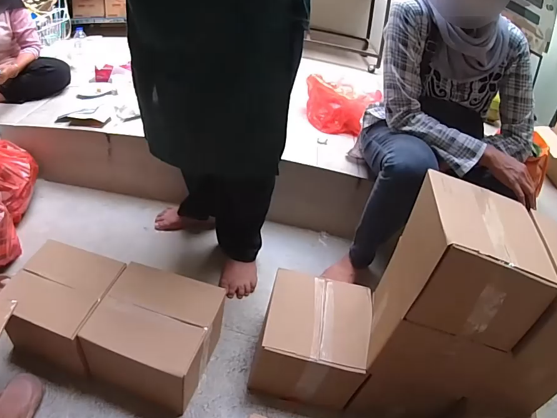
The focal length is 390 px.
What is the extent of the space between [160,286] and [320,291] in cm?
35.3

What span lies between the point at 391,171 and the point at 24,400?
94.8cm

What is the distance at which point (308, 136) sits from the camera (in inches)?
52.55

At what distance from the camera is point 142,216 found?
1232mm

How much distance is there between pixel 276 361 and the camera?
28.56 inches

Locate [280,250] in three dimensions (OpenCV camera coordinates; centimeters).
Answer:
(0.6, 13.0, 121.6)

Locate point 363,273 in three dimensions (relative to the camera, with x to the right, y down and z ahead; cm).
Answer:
(26.7, 18.8, 115.4)

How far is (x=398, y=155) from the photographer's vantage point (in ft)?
2.661

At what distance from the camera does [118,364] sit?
25.18 inches

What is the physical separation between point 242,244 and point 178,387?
0.482 metres

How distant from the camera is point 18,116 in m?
1.219

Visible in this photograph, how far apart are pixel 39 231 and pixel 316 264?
0.915 metres

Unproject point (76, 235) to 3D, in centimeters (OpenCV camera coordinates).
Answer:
(-64.2, 7.5, 110.7)

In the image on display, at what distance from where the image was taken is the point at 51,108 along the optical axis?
1267mm

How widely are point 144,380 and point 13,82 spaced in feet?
4.750

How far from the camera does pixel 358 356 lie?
2.358ft

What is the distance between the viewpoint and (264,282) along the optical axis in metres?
1.064

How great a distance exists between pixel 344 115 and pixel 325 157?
25.1 cm
